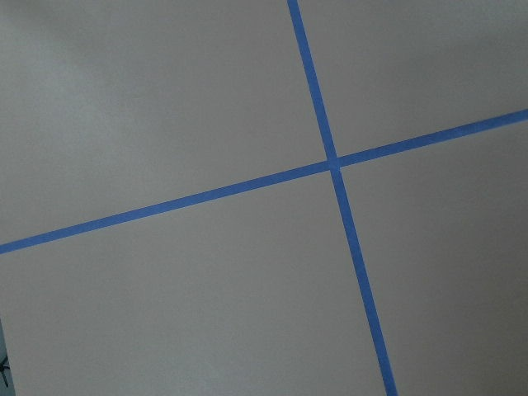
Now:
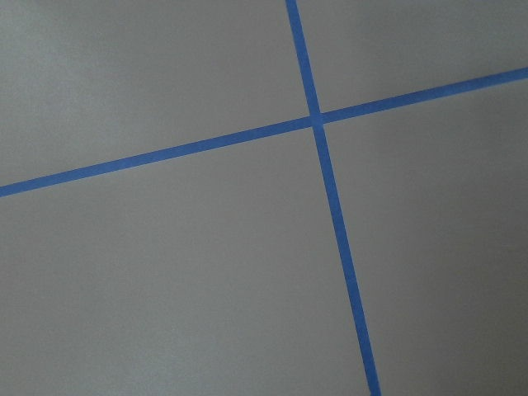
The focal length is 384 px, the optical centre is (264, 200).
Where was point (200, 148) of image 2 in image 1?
[225, 194]
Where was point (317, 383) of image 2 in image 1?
out of view
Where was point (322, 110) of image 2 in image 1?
[338, 155]
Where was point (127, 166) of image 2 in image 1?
[157, 212]
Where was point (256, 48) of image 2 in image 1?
[274, 98]
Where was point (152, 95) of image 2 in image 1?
[179, 145]
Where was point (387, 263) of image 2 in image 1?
[408, 301]
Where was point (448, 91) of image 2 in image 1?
[461, 132]
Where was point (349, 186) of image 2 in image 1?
[367, 226]
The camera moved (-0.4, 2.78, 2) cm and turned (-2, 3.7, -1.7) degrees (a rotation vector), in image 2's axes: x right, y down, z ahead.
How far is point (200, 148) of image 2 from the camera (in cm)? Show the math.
In image 1: (225, 194)
Lens distortion: small
Without the rotation = (225, 194) rotated by (2, -3.7, 1.7) degrees = (200, 179)
Parallax in y = 179 - 148 = 31 px
Pixels from centre = 179 - 200 = -21 px
Depth = (focal length * move down - pixels from centre * move ahead) / parallax = (384 * 2.78 - (-21) * 2) / 31 = (1067.52 - (-42)) / 31 = 1109.52 / 31 = 35.8 cm
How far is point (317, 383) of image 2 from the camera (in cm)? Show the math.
In image 1: out of view, so can't triangulate
Depth ~ 35.9 cm
